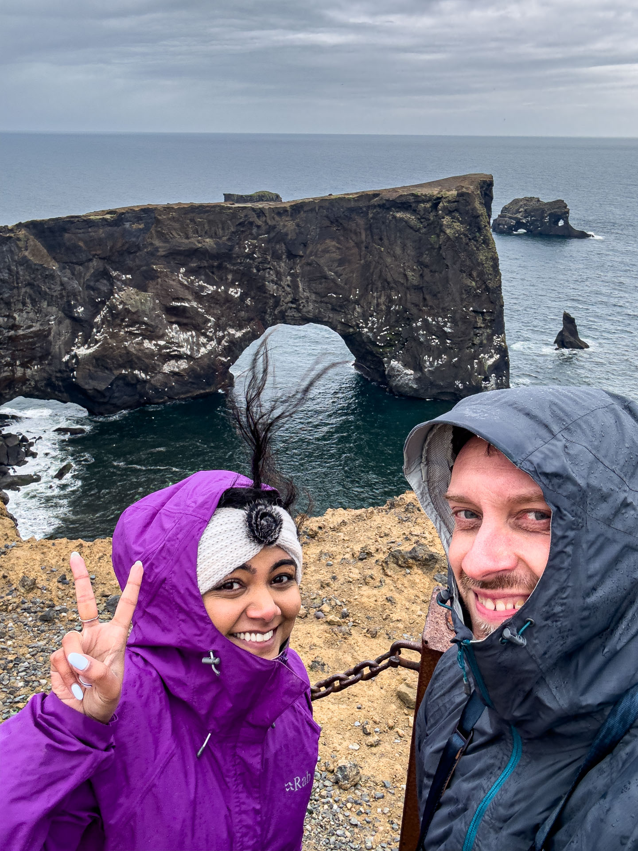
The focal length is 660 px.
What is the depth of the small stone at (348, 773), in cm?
726.2
